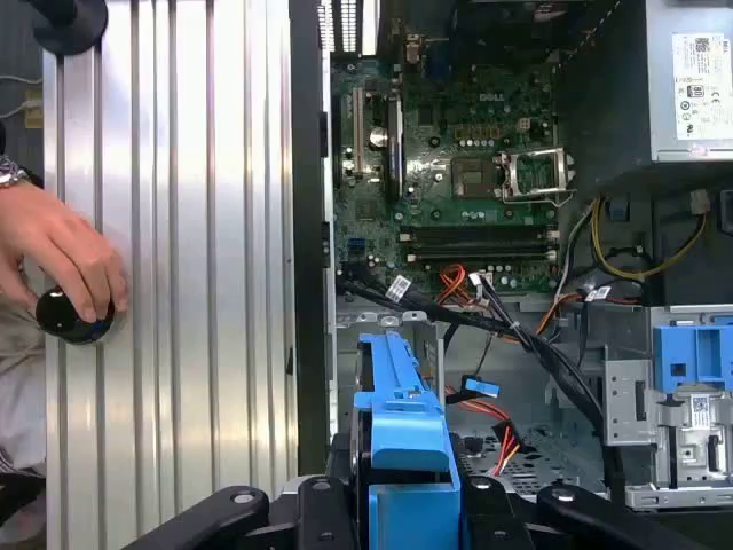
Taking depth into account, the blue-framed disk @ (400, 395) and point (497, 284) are 35.2 centimeters apart.
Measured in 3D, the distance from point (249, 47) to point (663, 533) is 53.0 centimeters.
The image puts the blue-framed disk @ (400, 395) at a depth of 13.3 centimeters.
